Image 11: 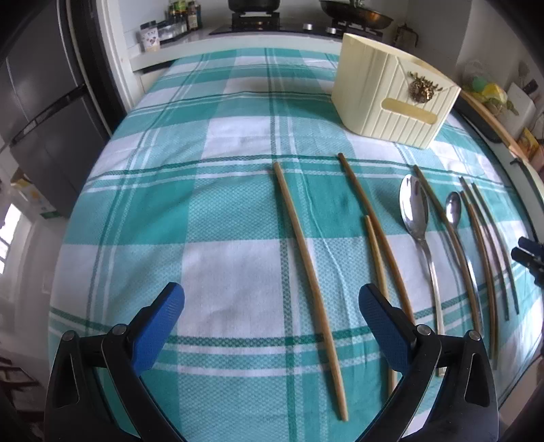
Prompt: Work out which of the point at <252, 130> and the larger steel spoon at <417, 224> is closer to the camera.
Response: the larger steel spoon at <417, 224>

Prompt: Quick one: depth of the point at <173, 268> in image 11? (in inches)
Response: about 6.0 inches

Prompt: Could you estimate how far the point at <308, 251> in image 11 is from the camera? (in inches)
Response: about 6.3 inches

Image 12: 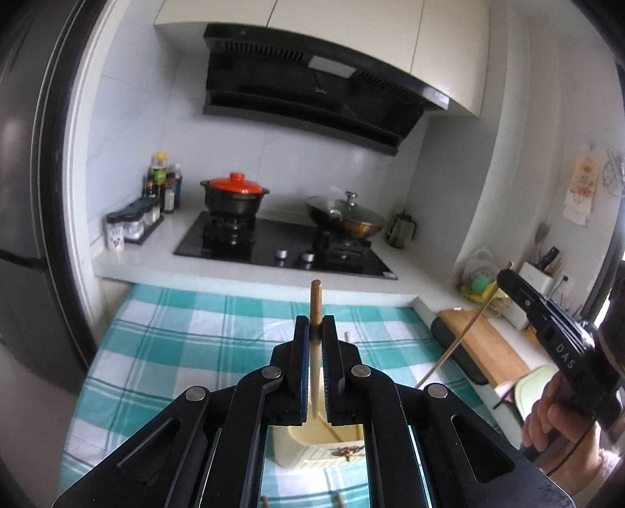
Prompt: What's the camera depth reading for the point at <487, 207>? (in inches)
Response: about 31.4 inches

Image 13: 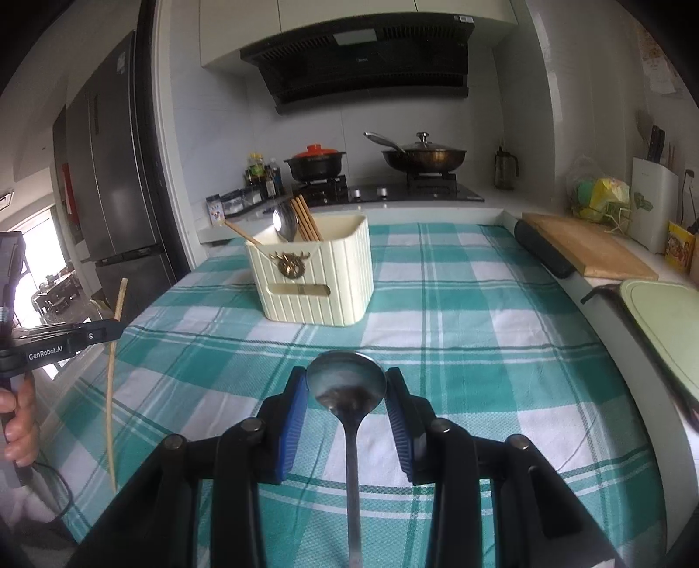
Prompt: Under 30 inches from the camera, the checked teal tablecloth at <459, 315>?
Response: yes

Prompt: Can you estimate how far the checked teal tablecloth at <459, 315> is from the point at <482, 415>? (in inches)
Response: about 6.6 inches

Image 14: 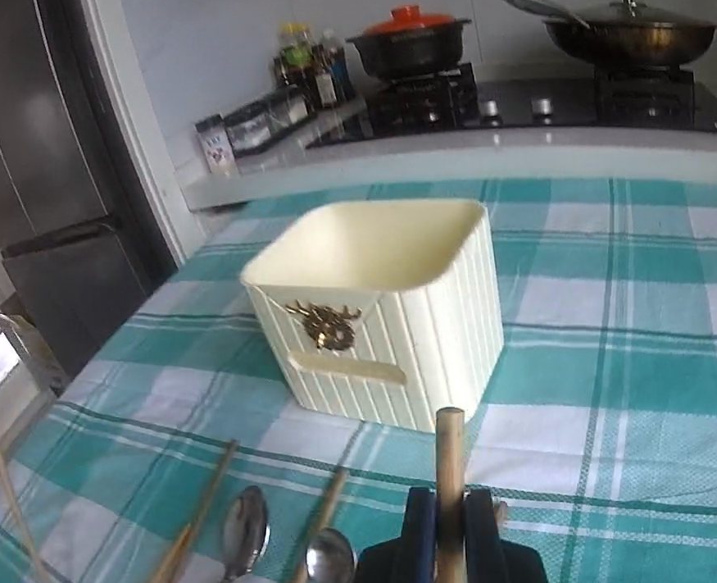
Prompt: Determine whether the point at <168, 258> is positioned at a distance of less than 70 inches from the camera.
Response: yes

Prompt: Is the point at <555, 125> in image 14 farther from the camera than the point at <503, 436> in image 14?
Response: yes

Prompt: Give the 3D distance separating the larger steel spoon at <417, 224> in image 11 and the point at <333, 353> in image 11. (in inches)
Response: about 5.6 inches

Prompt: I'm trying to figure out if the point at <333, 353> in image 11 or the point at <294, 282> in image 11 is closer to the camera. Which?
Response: the point at <333, 353> in image 11

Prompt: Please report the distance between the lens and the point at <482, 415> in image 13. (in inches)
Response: about 8.6 inches

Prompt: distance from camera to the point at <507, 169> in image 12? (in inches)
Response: about 29.1 inches

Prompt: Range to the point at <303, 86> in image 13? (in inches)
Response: about 35.0 inches

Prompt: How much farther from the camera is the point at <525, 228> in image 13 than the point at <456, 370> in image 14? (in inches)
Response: 6.5 inches

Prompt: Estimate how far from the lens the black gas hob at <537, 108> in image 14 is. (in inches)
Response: about 29.2 inches

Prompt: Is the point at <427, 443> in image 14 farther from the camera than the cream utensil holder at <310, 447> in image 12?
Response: yes

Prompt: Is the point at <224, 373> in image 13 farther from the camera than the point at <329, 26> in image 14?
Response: no

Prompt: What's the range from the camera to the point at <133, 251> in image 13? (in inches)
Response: about 36.7 inches

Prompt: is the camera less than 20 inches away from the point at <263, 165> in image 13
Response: no

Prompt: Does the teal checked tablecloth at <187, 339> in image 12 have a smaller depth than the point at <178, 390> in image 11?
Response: no

